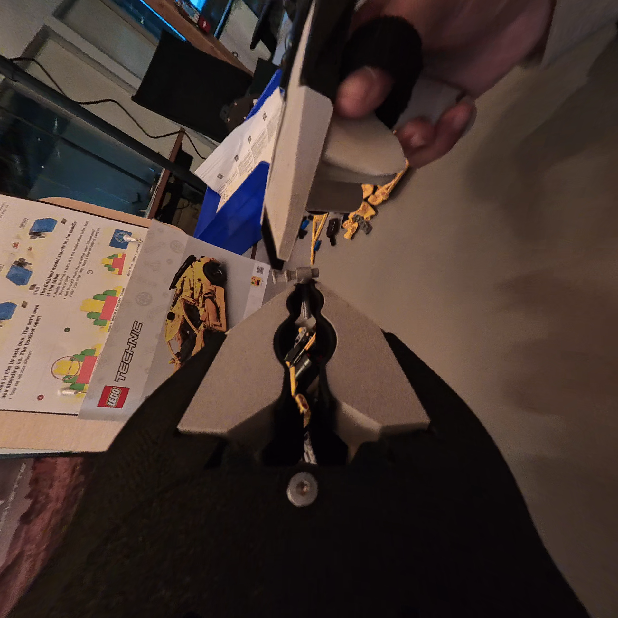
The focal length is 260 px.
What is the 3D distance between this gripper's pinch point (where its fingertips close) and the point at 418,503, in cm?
11.8

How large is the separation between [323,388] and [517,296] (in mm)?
171

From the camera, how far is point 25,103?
318.8 centimetres

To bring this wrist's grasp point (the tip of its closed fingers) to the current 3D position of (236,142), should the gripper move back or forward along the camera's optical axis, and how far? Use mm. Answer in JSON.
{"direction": "forward", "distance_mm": 367}

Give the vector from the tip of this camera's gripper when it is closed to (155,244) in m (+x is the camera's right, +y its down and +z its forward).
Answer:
(-0.220, -0.078, 0.219)

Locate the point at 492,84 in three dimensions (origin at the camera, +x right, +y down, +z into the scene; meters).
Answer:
(0.106, -0.130, 0.150)

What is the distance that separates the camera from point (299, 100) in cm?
9.8

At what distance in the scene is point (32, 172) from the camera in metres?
3.23

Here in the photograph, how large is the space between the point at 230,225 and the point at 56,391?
1.152 ft

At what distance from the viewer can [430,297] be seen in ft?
0.72

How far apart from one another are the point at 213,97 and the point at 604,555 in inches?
62.45

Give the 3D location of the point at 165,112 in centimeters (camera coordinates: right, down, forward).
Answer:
(-58.0, -79.3, 104.6)

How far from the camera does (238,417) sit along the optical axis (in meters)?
0.07

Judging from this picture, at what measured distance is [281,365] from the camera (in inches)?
3.24

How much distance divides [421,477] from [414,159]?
17.9 cm

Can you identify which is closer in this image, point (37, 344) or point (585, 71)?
point (585, 71)

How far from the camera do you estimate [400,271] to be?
0.25m

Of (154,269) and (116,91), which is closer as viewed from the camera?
(154,269)

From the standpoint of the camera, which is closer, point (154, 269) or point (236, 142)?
point (154, 269)

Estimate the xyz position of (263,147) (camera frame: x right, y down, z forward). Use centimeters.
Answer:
(-8.4, -29.7, 47.6)

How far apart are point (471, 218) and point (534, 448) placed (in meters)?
0.17

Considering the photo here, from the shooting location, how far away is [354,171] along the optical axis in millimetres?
116

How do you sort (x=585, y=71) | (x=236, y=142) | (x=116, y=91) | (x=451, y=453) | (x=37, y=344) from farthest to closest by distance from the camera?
(x=116, y=91) → (x=236, y=142) → (x=37, y=344) → (x=585, y=71) → (x=451, y=453)

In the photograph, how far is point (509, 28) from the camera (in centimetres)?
12.8

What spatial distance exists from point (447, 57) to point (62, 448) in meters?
0.51

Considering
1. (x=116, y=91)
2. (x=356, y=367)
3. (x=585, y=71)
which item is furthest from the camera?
(x=116, y=91)

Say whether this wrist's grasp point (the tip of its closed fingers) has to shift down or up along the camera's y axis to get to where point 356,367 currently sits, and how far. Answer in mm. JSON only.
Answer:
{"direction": "down", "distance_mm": 33}
